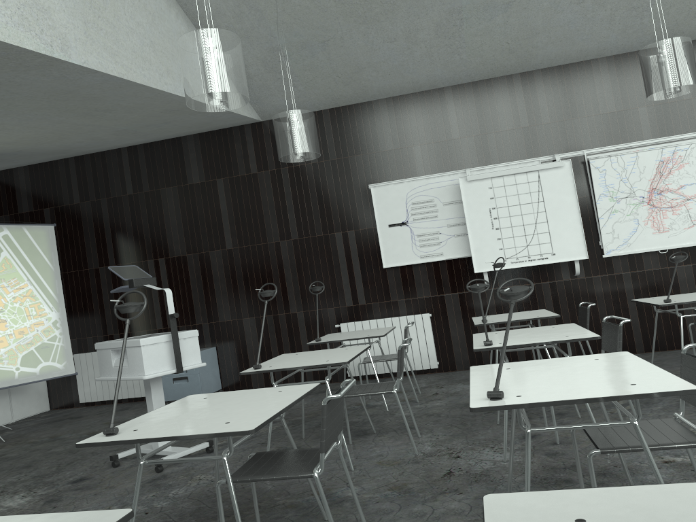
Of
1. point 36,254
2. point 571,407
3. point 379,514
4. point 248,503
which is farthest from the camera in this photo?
point 36,254

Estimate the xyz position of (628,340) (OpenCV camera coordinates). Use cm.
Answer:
(302, 86, 649)

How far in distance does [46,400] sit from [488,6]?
7.09m

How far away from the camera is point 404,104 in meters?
7.08

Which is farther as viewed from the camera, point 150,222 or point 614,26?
point 150,222

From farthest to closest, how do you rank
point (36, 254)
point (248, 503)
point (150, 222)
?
point (150, 222)
point (36, 254)
point (248, 503)

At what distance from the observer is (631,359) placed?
8.17 ft

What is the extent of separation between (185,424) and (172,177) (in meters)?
5.77

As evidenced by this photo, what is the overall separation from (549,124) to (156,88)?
4.24 m

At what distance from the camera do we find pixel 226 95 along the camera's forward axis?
349 centimetres

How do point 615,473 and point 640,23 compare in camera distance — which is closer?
point 615,473

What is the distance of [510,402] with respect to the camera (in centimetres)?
198

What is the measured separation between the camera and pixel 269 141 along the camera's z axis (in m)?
7.38

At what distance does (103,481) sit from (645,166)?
5869mm

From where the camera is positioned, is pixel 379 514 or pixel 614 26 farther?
pixel 614 26

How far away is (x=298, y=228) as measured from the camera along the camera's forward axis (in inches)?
285

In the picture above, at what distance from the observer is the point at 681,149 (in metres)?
6.29

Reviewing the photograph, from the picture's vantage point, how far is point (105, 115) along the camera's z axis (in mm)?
5527

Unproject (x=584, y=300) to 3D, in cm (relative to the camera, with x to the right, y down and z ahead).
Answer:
(259, 43, 658)

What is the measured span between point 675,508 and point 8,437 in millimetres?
6825

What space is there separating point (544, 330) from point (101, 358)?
10.4 feet

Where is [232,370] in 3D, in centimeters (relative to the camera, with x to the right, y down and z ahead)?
(-141, 135, 739)

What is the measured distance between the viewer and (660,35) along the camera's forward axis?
6.39 m
